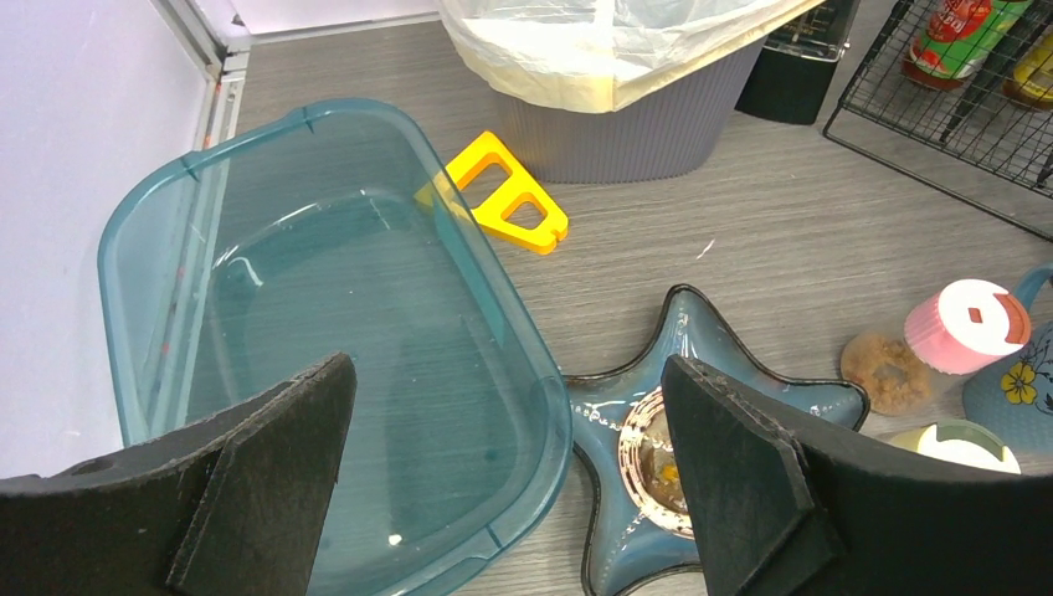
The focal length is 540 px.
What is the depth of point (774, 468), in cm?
8.7
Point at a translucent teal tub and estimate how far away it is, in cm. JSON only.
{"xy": [283, 260], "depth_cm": 46.9}
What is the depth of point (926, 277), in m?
0.42
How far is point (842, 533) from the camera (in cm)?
7.0
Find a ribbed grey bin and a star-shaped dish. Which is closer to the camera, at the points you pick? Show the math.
Ribbed grey bin: at (648, 142), depth ≈ 43.0 cm
Star-shaped dish: at (641, 549), depth ≈ 33.4 cm
Compare the depths: 33.4 < 43.0
Closer: star-shaped dish
